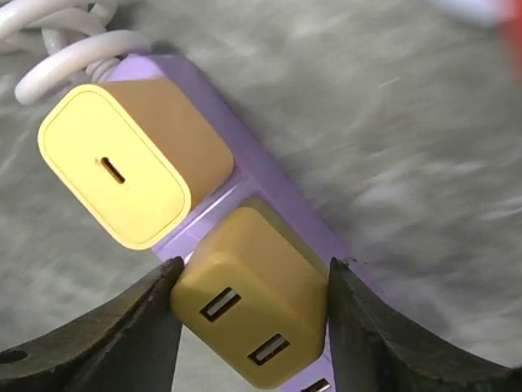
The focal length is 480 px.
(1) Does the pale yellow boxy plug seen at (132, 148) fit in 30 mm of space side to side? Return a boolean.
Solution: False
